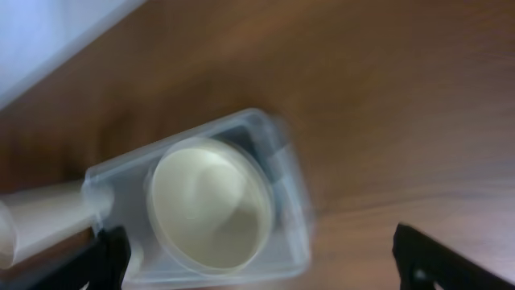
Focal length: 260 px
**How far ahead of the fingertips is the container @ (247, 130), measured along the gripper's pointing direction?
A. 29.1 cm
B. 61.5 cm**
A

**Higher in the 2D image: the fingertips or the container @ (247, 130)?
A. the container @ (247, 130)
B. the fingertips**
A

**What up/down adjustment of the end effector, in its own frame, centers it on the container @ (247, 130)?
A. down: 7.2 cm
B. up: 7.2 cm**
A

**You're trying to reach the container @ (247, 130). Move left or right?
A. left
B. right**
A

